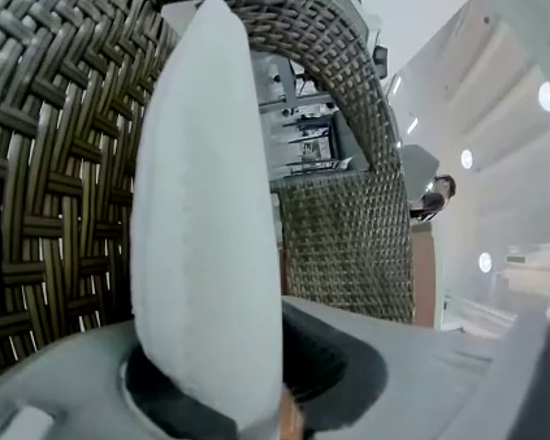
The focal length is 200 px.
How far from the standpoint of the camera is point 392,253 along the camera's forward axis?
1.178 ft

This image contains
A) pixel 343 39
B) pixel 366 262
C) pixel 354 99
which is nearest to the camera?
pixel 343 39

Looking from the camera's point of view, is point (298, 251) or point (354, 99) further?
point (298, 251)

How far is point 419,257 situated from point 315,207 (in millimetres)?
283

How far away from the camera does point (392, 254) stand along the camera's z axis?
359 mm

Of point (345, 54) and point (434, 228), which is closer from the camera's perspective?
point (345, 54)

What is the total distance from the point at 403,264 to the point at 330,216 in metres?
0.186

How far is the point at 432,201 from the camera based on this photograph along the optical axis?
4.397 ft

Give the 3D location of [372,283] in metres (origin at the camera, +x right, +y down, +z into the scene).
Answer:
(0.181, 0.118, 0.344)

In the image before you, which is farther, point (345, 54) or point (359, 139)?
point (359, 139)

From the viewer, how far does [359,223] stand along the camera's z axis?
1.148 ft

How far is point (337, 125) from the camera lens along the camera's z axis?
132.6 centimetres

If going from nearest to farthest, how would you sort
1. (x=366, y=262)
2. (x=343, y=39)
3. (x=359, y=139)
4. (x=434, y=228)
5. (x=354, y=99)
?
(x=343, y=39) → (x=354, y=99) → (x=359, y=139) → (x=366, y=262) → (x=434, y=228)

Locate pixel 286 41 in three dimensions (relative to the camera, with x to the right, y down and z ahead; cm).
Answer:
(1.7, -18.6, 15.8)

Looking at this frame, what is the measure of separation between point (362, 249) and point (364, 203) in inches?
3.28

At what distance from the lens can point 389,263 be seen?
1.165 ft

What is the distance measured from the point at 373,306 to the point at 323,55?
15.75 inches

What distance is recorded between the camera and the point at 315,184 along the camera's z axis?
13.11 inches

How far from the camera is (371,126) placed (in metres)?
0.290

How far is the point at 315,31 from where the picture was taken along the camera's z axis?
15.4 centimetres

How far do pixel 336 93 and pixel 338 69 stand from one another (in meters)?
0.037

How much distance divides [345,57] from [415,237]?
392 mm

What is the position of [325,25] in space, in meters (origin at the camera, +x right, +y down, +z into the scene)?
(0.059, -0.202, 0.148)
